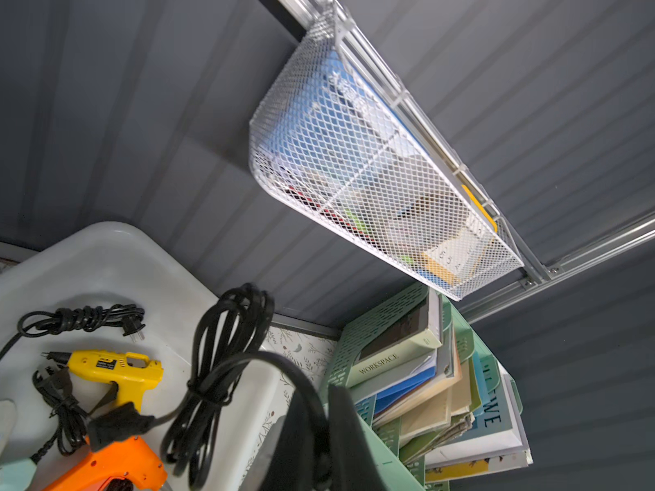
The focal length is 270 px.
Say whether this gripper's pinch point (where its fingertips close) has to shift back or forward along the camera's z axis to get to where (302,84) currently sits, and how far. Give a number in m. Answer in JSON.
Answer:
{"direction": "forward", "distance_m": 0.123}

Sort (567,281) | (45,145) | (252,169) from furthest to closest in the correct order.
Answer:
(567,281) > (45,145) > (252,169)

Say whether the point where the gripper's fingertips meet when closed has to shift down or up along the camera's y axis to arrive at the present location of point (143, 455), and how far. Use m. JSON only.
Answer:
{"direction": "down", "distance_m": 0.178}

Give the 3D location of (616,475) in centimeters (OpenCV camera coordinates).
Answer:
(54.0, 40.4, 53.5)

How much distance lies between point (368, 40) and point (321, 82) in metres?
0.106

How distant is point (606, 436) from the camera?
0.559 metres

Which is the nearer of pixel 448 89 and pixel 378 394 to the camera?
pixel 448 89

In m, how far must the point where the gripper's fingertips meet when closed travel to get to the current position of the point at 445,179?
0.216

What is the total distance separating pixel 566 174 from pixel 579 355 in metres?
0.404

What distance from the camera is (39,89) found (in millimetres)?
258

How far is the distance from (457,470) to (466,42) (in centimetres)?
70.4

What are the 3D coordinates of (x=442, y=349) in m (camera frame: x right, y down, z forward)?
(0.225, 0.192, 0.552)

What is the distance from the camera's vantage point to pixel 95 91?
0.268 meters

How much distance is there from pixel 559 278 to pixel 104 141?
2.981 ft

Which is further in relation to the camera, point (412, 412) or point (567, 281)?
point (567, 281)

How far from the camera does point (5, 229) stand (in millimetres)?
363

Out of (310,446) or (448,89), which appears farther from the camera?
(448,89)

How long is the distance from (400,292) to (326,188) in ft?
1.537

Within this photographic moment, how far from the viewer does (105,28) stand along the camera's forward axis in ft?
0.773

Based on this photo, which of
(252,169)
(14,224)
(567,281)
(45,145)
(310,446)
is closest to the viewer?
(310,446)

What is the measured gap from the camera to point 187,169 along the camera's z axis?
34.9cm

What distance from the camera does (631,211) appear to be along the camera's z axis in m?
0.581

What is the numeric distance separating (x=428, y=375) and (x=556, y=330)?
0.387 meters

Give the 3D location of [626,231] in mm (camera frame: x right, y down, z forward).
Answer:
(640, -27, 615)

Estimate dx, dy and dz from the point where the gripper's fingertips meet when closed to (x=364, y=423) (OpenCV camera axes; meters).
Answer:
(0.072, 0.264, 0.427)

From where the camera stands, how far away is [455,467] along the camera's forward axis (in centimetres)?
58.0

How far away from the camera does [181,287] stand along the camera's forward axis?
1.252 feet
